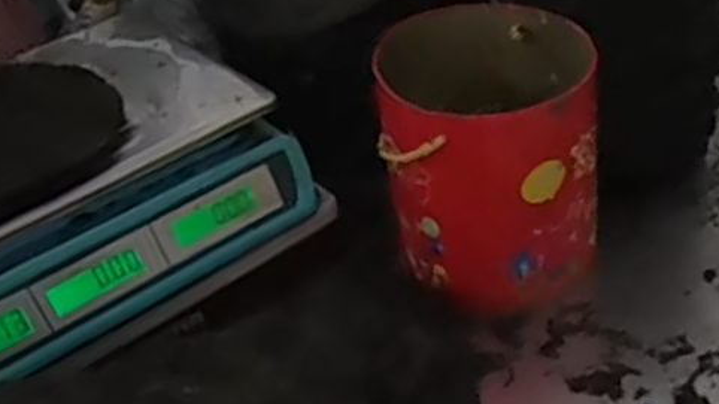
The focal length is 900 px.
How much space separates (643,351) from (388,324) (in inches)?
7.56

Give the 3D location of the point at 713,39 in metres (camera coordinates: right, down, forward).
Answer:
(0.288, -0.133, 0.710)

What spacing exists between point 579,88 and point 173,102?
291mm

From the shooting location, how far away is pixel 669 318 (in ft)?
2.191

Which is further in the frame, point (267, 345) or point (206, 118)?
point (206, 118)

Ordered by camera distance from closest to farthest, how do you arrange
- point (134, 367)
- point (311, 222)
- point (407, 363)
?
point (134, 367), point (407, 363), point (311, 222)

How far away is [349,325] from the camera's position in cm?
59.8

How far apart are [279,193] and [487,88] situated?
0.194 meters

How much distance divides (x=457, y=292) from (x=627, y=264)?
0.461 feet

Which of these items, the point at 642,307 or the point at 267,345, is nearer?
the point at 267,345

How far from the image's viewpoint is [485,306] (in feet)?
2.228

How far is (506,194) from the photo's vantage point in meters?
0.627

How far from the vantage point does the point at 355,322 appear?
1.975 feet

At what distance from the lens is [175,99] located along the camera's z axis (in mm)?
678

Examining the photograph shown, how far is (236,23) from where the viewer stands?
82.4cm

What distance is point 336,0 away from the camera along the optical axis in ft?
2.676

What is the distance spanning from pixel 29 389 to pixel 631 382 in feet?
1.268

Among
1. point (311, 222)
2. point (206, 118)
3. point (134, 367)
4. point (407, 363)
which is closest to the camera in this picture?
point (134, 367)

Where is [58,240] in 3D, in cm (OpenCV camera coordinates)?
(-19.3, 2.6, 61.2)

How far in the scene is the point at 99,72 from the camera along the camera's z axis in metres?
0.721

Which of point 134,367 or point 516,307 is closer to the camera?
point 134,367

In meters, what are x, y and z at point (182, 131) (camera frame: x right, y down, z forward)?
(-0.121, -0.048, 0.647)

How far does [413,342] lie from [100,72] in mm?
323
